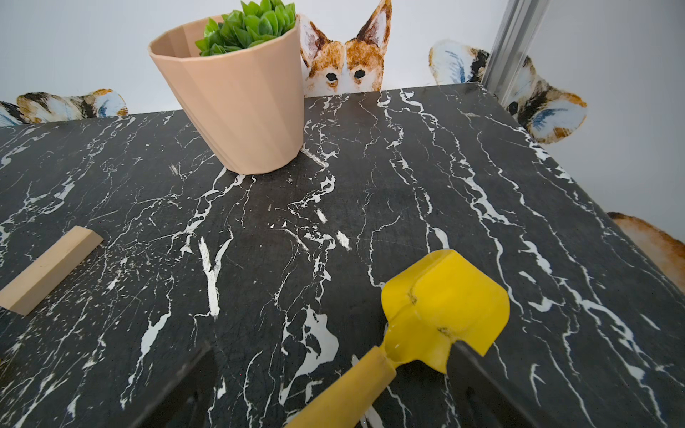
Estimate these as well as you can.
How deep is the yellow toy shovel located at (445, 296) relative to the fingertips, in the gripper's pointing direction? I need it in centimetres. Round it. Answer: Roughly 5 cm ahead of the tips.
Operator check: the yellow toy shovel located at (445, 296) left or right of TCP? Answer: Right, as far as I can tell.
